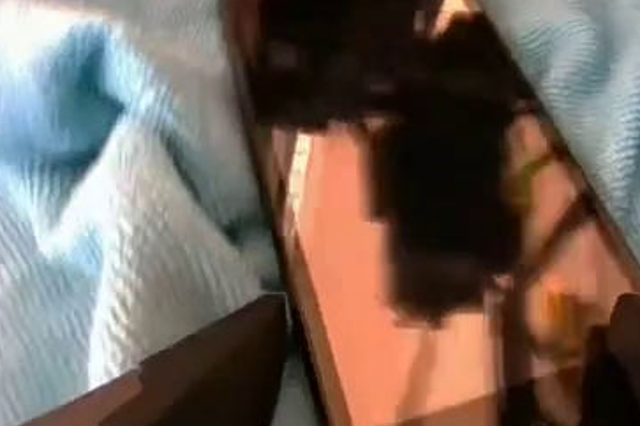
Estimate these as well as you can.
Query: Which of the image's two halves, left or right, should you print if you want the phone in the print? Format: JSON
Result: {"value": "right"}
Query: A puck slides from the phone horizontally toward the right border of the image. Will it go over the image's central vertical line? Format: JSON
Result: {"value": "no"}
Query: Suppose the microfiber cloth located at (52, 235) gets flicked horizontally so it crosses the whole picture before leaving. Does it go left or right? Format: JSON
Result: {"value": "right"}
